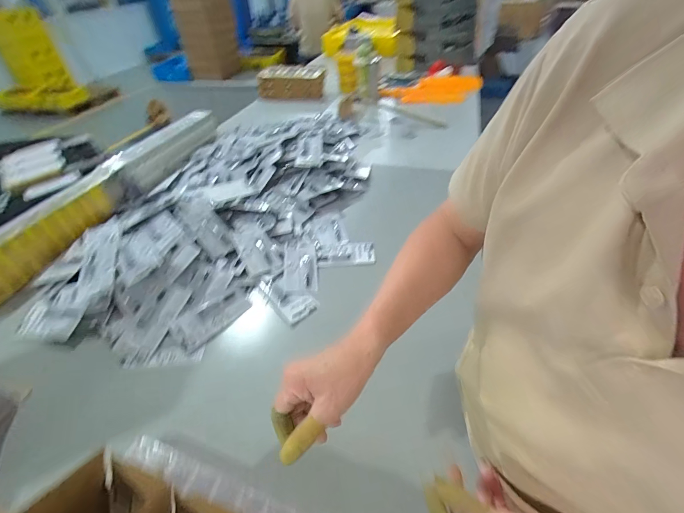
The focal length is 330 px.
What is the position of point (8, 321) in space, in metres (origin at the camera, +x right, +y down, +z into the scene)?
(-0.718, 0.141, 0.714)

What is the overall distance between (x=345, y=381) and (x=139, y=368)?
0.499 m

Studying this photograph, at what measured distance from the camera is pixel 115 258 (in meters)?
0.737

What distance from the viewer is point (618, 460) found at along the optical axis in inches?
8.55

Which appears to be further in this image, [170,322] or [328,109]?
[328,109]

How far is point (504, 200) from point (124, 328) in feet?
2.378

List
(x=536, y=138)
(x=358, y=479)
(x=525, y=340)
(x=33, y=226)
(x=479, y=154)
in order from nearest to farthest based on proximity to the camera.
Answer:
(x=536, y=138) → (x=525, y=340) → (x=479, y=154) → (x=358, y=479) → (x=33, y=226)

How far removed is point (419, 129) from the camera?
1308mm

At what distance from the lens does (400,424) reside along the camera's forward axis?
0.556 m

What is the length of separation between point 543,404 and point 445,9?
81.98 inches

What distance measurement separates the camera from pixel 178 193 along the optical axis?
954 mm

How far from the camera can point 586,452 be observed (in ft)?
0.797

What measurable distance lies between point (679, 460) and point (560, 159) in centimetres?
18.7

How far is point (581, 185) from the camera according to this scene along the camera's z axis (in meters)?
0.207

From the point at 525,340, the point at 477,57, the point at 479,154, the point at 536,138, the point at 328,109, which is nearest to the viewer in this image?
the point at 536,138

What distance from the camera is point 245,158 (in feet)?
3.301

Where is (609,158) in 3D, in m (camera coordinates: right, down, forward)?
(0.157, -0.058, 0.191)

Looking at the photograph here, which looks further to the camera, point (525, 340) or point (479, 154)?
point (479, 154)

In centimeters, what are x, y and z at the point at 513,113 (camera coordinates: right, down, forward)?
(13.6, -11.3, 25.7)

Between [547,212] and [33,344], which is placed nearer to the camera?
[547,212]

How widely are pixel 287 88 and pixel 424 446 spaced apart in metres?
1.590

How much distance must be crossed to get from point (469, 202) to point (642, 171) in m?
0.190

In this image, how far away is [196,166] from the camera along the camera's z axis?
1127mm
